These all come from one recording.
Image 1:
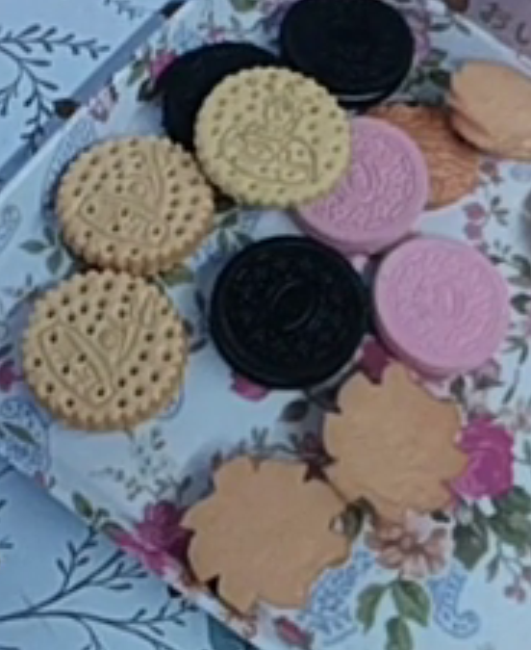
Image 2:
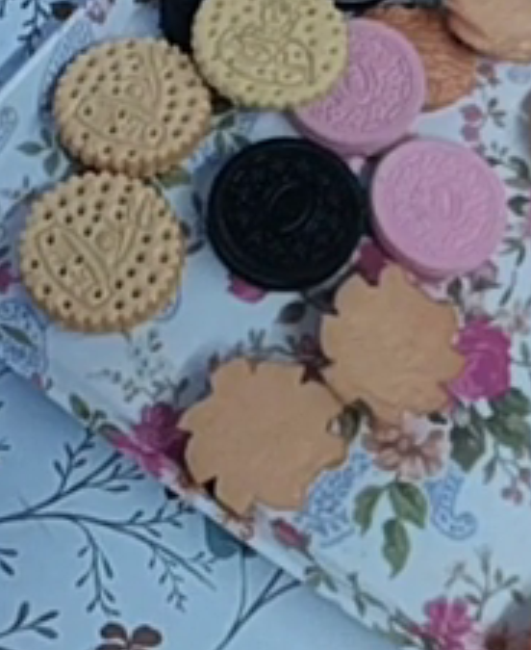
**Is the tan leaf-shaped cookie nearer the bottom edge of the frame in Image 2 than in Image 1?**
no

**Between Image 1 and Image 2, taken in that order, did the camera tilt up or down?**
down

